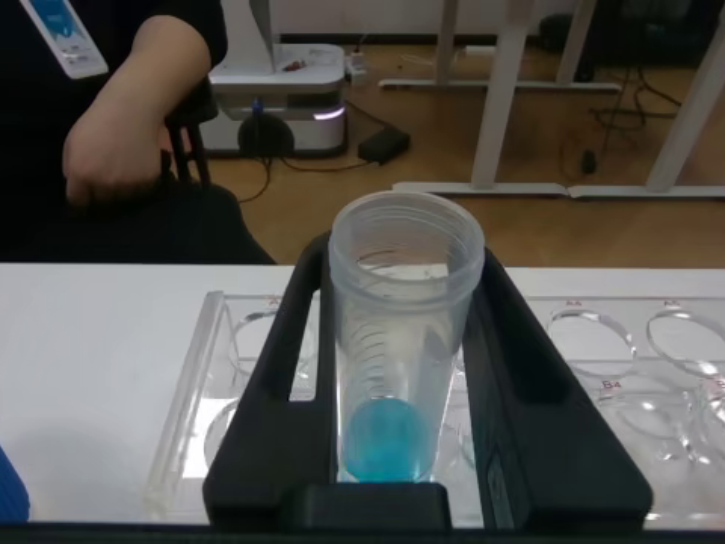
Input: Estimate the distance from the camera to the surface at (546, 50). Give it in metres. Reply in plain English.
Output: Looks like 2.80 m.
Input: Could you work out the distance between the surface at (674, 100) and the surface at (275, 24)? Give it in metres. Reply in plain English.
Output: I get 1.86 m.
Input: How far into the scene is the surface at (252, 330), counting from the camera? Give it in metres. Reply in plain English.
Output: 0.17 m or so.
Input: Quick one: depth of the surface at (674, 100)? Give it in metres. Reply in plain English.
Output: Close to 2.30 m.
Input: What's the distance to the surface at (242, 121) from the camera position? Give it in metres. Reply in plain English.
Output: 1.73 m or so.
Input: What's the depth to the surface at (317, 154)? Give it in metres. Reply in plain English.
Output: Depth: 1.81 m.
Input: Estimate the camera's range to the surface at (174, 416). Give it in metres. Reply in plain English.
Output: The surface at (174, 416) sits about 0.14 m away.
Input: Estimate the distance from the camera to the surface at (275, 24). Give it in metres. Reply in plain English.
Output: That's 1.76 m.
